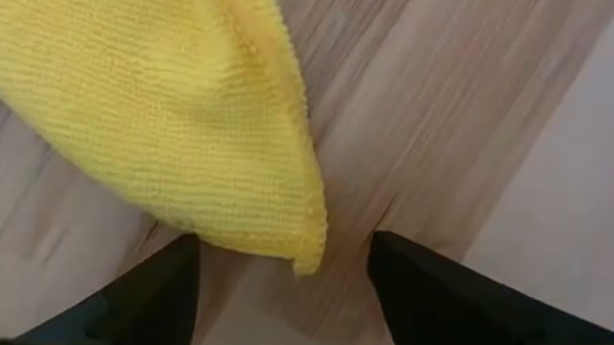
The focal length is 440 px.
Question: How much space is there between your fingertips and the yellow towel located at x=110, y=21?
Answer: Roughly 2.7 inches.

